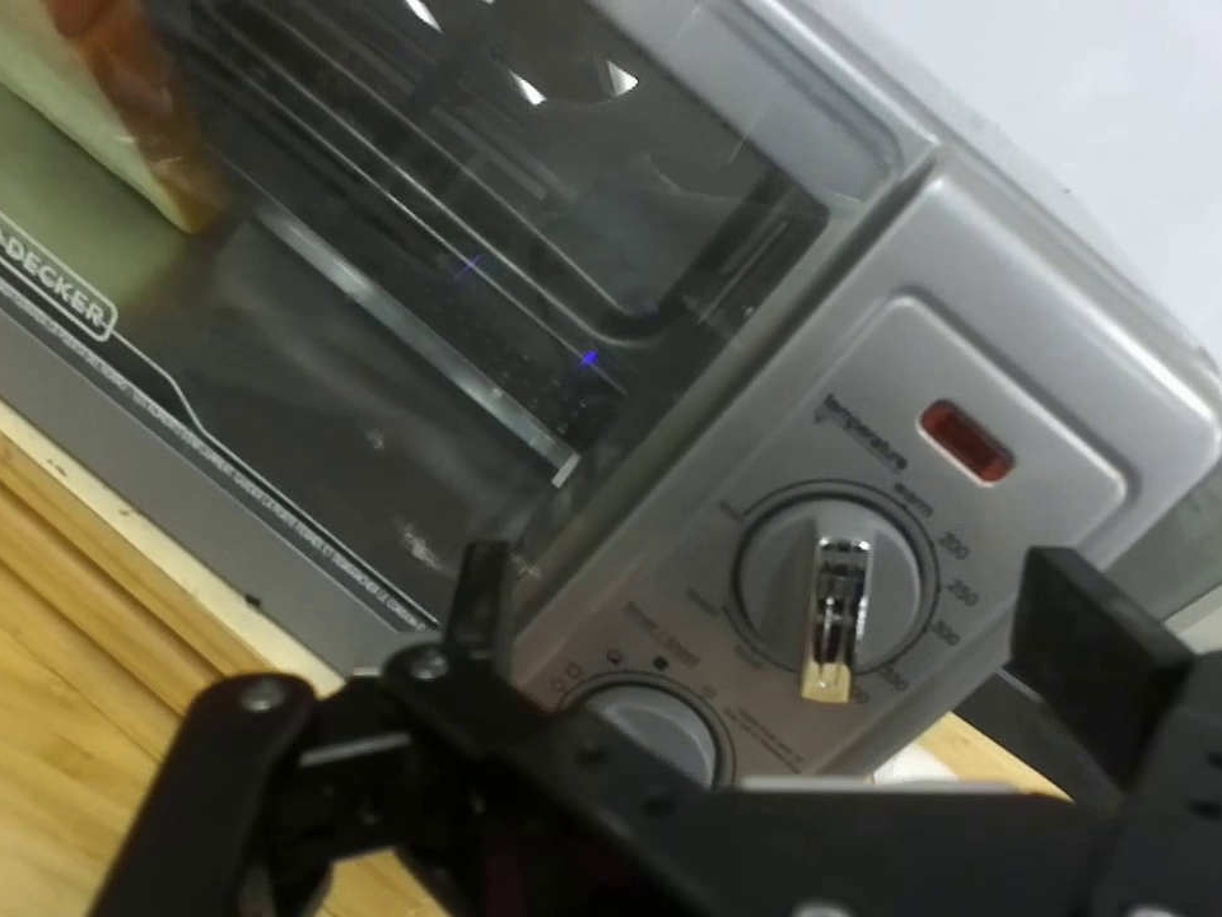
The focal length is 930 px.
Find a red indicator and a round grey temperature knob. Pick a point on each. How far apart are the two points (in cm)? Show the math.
Red indicator: pixel (951, 428), depth ≈ 18.2 cm
Round grey temperature knob: pixel (828, 583), depth ≈ 18.3 cm
Gap in the image plane ≈ 3.9 cm
Depth gap = 18.3 - 18.2 = 0.1 cm
Total distance = sqrt(gap in the image plane^2 + depth gap^2) = sqrt(3.9^2 + 0.1^2) = 3.9 cm
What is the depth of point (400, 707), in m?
0.109
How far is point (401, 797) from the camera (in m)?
0.115
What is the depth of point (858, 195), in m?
0.179
